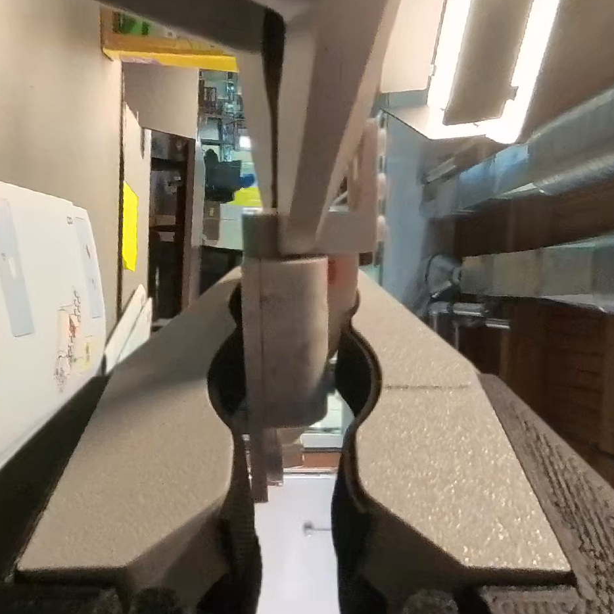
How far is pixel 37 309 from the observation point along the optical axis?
222 millimetres

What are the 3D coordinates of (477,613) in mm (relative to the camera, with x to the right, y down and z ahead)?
(20, 36, 62)

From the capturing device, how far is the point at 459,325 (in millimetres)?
4893

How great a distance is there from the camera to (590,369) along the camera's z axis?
3.81 metres

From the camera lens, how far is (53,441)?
0.264 ft

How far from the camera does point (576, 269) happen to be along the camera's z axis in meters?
3.07

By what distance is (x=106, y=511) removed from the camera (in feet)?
0.23

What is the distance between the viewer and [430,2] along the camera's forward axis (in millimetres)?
756

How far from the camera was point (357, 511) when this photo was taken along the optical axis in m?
0.07

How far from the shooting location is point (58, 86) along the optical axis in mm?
299
